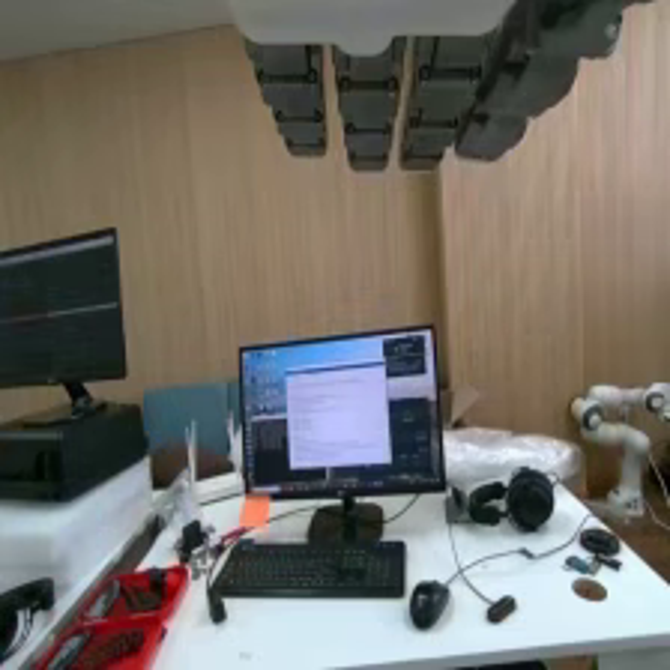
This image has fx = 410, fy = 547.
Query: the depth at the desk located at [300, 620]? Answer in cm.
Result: Roughly 82.3 centimetres.
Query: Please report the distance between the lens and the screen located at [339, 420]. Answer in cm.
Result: 108.8 centimetres.
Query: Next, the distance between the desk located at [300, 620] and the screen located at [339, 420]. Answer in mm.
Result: Roughly 382 millimetres.
